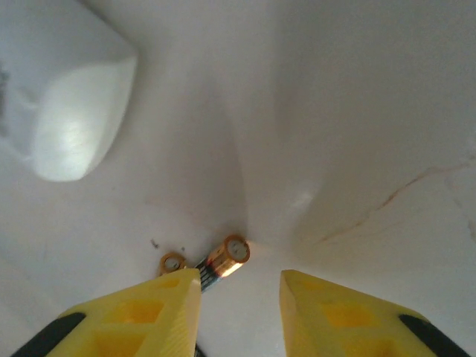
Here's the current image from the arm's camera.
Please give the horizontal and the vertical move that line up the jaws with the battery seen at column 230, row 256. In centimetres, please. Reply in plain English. I'd say 0.3 cm to the left and 0.7 cm up.
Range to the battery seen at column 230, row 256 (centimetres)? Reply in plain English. About 9.5 cm from the camera.
